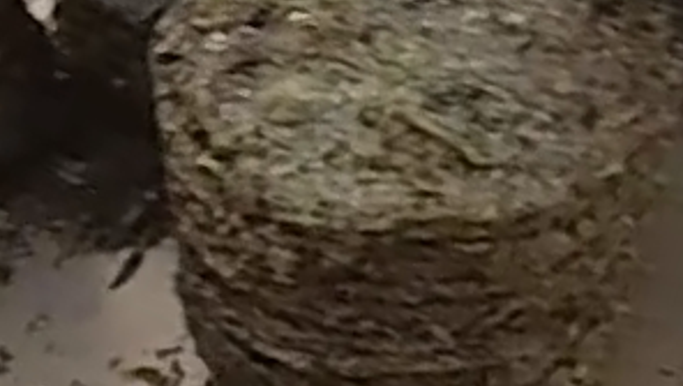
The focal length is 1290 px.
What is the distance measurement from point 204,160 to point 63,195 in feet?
0.821

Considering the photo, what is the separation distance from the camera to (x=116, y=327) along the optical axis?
0.622m

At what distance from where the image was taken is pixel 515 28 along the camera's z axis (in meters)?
0.496

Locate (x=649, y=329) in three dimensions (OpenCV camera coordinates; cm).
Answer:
(14.4, 6.3, 59.5)

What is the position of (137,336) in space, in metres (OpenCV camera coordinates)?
(-0.097, 0.068, 0.616)

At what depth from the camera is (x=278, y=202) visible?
0.442 m

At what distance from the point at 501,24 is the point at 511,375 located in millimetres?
136

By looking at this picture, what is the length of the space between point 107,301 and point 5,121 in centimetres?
11.5

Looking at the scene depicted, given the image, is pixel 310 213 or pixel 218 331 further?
pixel 218 331

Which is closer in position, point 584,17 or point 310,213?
point 310,213

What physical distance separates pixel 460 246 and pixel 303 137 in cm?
7.0

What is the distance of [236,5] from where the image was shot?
1.710ft

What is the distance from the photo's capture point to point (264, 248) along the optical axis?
0.459 meters

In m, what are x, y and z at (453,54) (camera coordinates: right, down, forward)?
(0.042, -0.052, 0.489)

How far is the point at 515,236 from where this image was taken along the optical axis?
0.435 m

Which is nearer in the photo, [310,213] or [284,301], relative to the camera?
[310,213]

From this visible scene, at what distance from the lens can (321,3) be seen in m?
0.522

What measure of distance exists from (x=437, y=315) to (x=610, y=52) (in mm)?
117

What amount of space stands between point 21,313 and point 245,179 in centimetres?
23.3

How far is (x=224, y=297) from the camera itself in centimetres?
50.8

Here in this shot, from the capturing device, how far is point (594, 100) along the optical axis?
1.508 feet
